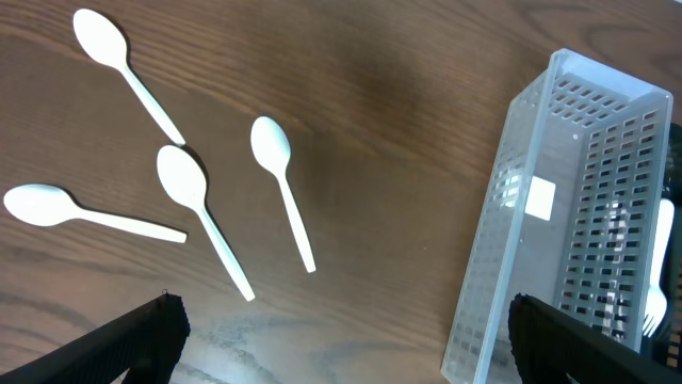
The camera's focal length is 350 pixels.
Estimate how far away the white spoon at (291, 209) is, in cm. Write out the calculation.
Physical size: about 16.8 cm
Endpoints: (261, 118), (312, 271)
Apparent size = sqrt((312 - 261)^2 + (271 - 118)^2) = 161 px
Distance from the camera = focal length * physical size / apparent size = 350 * 16.8 / 161 = 36.5 cm
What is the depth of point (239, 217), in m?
0.345
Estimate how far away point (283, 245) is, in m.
0.346
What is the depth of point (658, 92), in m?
0.332
